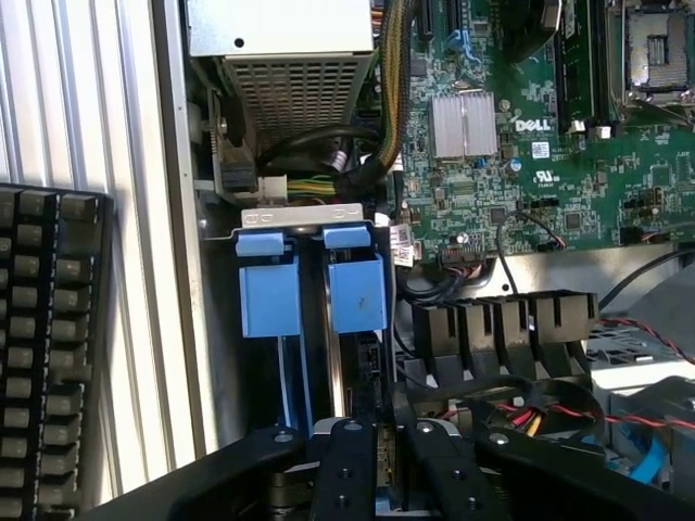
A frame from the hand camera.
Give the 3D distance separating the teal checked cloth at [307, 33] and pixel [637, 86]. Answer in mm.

no teal checked cloth in this image

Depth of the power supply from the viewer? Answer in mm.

144 millimetres

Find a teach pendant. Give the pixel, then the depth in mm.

teach pendant not visible

